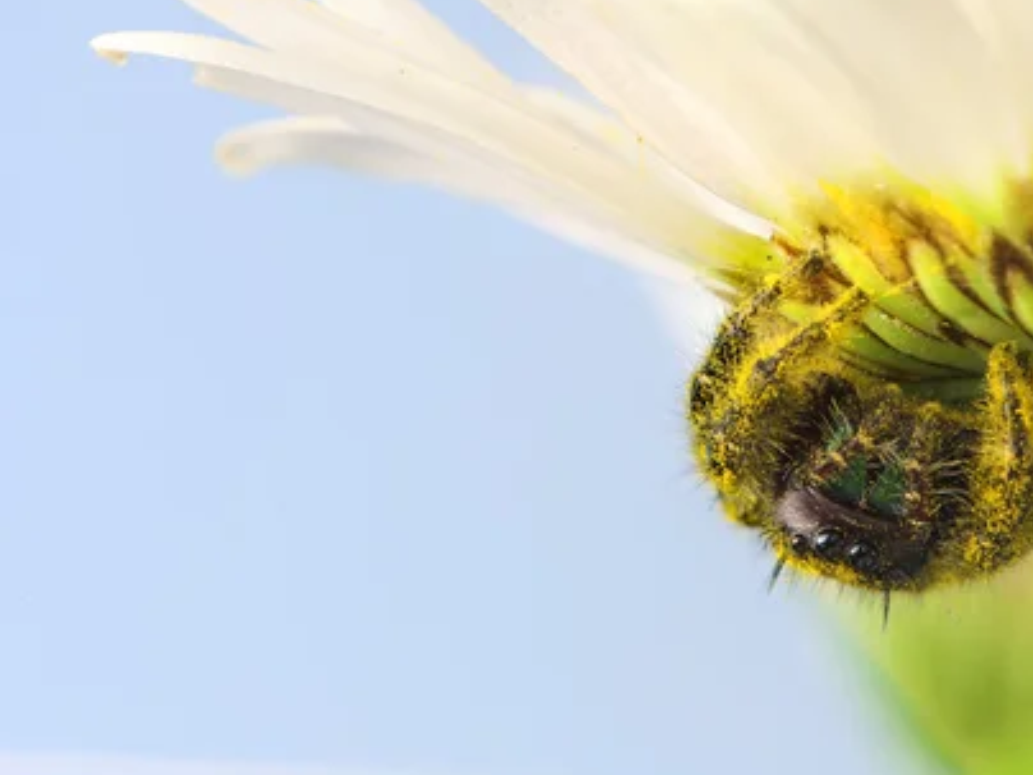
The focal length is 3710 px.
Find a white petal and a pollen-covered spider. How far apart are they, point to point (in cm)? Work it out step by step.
White petal: at (464, 131), depth ~ 6.3 cm
Pollen-covered spider: at (873, 448), depth ~ 6.1 cm
Difference in the image plane ~ 0.9 cm
Depth difference = 6.3 - 6.1 = 0.2 cm
Straight-line distance = sqrt(difference in the image plane**2 + depth difference**2) = sqrt(0.9**2 + 0.2**2) = 0.9 cm
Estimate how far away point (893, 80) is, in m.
0.058
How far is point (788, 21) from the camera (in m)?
0.057
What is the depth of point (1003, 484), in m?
0.061
